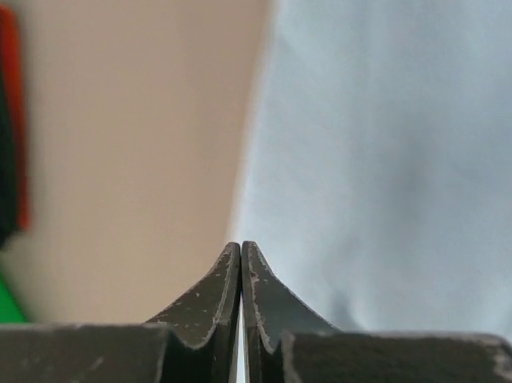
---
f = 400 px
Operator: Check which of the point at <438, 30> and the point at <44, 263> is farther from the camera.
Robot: point at <44, 263>
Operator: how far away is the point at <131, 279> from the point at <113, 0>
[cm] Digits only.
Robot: 22.4
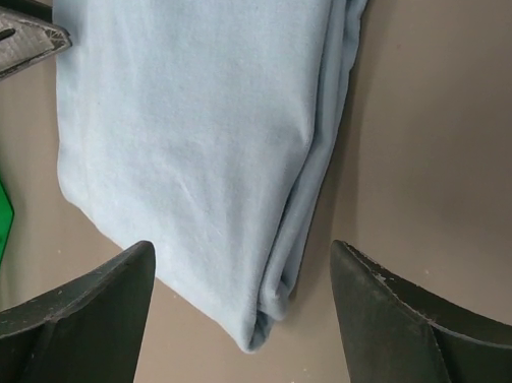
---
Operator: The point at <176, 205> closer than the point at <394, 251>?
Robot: no
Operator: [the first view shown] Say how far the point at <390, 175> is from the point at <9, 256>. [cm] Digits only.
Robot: 43.2
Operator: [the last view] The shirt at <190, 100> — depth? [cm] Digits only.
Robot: 20.7
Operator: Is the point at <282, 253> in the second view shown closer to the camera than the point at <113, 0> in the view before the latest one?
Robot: yes
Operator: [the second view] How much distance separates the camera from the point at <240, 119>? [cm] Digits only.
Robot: 18.9
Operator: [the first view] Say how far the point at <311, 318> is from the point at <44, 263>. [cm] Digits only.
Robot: 40.4
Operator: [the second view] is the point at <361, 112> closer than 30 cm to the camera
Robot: yes
